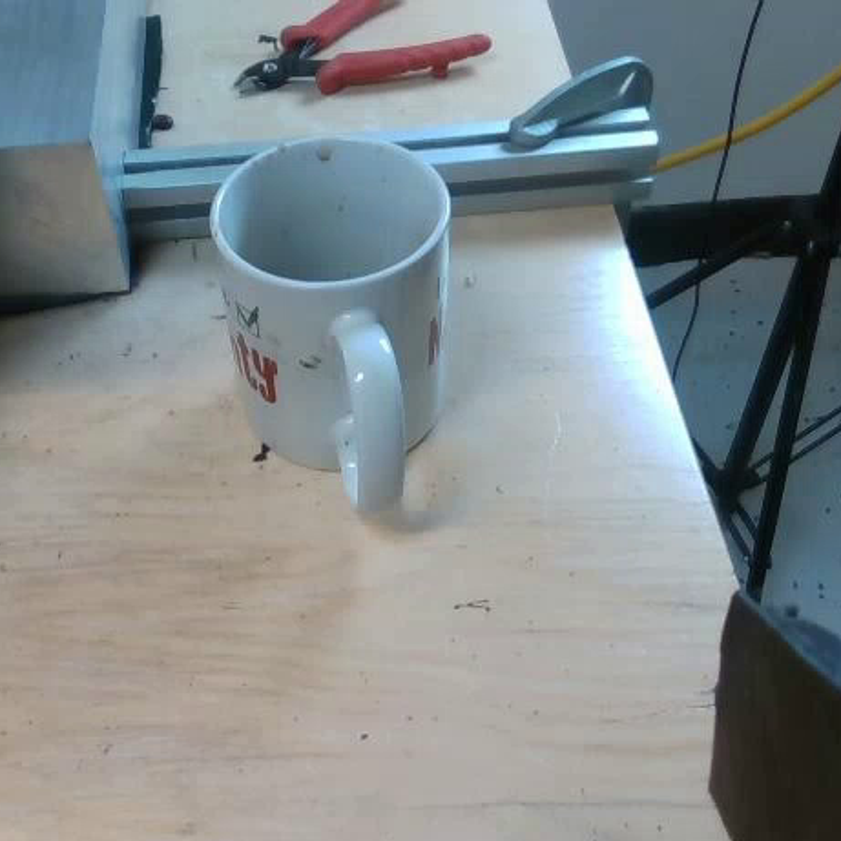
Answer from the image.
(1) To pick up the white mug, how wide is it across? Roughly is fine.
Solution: 8 cm
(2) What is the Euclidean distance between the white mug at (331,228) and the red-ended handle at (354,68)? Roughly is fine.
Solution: 20 cm
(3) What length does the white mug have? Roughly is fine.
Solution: 12 cm
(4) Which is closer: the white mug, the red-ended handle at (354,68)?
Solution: The white mug
